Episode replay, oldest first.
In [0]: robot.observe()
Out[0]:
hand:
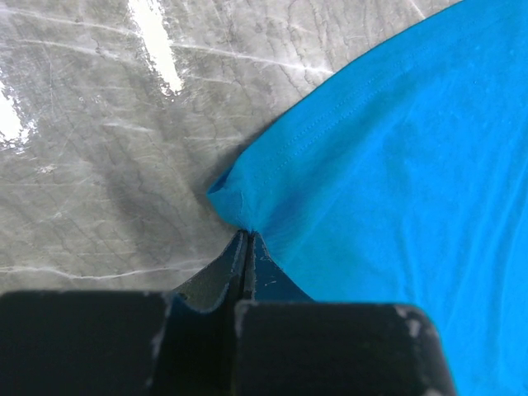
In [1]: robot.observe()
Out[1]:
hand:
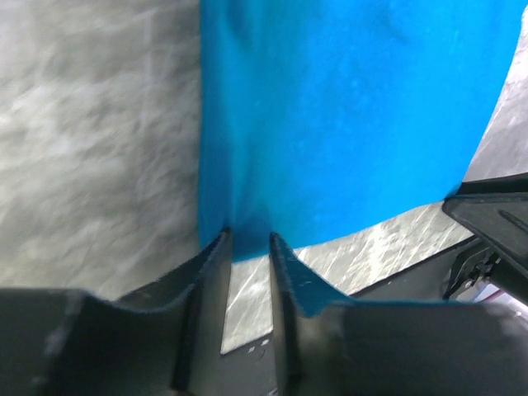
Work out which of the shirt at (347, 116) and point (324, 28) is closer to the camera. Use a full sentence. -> Looking at the shirt at (347, 116) and point (324, 28), the camera sits closer to point (324, 28).
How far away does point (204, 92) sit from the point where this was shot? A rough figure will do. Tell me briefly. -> Point (204, 92) has a depth from the camera of 119 mm.
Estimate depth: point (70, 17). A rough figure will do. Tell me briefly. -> From the lens, point (70, 17) is about 90 mm away.
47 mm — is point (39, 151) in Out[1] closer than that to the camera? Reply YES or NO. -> NO
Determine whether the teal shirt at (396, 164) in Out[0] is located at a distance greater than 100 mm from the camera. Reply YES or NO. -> YES
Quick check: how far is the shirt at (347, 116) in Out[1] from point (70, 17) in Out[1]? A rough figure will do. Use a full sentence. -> The shirt at (347, 116) in Out[1] and point (70, 17) in Out[1] sit about 114 mm from each other.
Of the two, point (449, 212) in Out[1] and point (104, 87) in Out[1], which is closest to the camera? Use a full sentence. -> Out of point (449, 212) in Out[1] and point (104, 87) in Out[1], closest to the camera is point (104, 87) in Out[1].
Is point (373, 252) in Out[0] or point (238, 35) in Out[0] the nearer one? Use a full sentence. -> In the comparison between point (373, 252) in Out[0] and point (238, 35) in Out[0], the closer to the camera is point (238, 35) in Out[0].
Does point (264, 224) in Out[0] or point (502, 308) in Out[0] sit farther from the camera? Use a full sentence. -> Of point (264, 224) in Out[0] and point (502, 308) in Out[0], the more distant from the viewpoint is point (502, 308) in Out[0].
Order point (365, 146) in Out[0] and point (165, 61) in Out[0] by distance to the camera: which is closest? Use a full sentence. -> Comparing point (365, 146) in Out[0] with point (165, 61) in Out[0], the nearer to the camera is point (165, 61) in Out[0].
